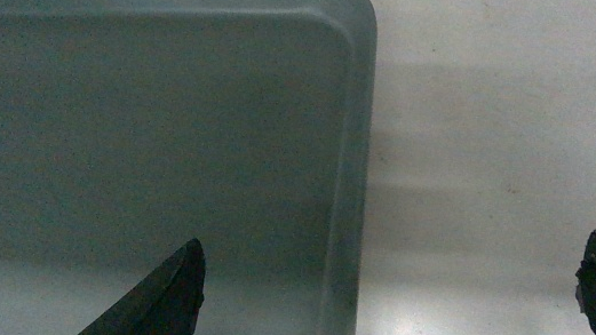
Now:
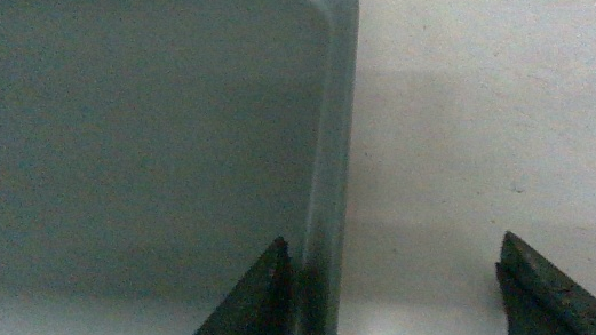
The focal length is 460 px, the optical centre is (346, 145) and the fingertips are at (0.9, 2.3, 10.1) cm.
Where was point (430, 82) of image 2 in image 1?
[438, 97]
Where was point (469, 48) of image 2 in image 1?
[473, 68]
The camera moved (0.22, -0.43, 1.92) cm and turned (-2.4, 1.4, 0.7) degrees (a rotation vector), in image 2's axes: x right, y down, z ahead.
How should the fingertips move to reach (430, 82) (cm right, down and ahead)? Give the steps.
In image 1: (438, 97)
Lens distortion: small
Corrected for the turn = (438, 97) rotated by (2.4, -1.4, -0.7) degrees = (426, 77)
Shift in y = 77 - 82 = -5 px, too small to triangulate
Estimated depth ≈ 13.4 cm
Right of the camera = (x - centre x) · depth / focal length = (430 - 346) · 13.4 / 460 = 2.4 cm
Down from the camera = (y - centre y) · depth / focal length = (82 - 145) · 13.4 / 460 = -1.8 cm
Offset = (right, down, depth) - fingertips = (2.4, -1.8, 13.4) - (0.9, 2.3, 10.1) = (1.5, -4.1, 3.3) cm
Between the fingers? no
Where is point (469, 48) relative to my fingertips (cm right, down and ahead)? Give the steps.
In image 1: (473, 68)
Lens distortion: small
Corrected for the turn = (473, 68) rotated by (2.4, -1.4, -0.7) degrees = (461, 47)
Shift in x = 461 - 469 = -8 px, too small to triangulate
Estimated depth ≈ 14.0 cm
Right of the camera = (x - centre x) · depth / focal length = (469 - 346) · 14.0 / 460 = 3.7 cm
Down from the camera = (y - centre y) · depth / focal length = (48 - 145) · 14.0 / 460 = -3.0 cm
Offset = (right, down, depth) - fingertips = (3.7, -3.0, 14.0) - (0.9, 2.3, 10.1) = (2.8, -5.3, 3.9) cm
Between the fingers? no
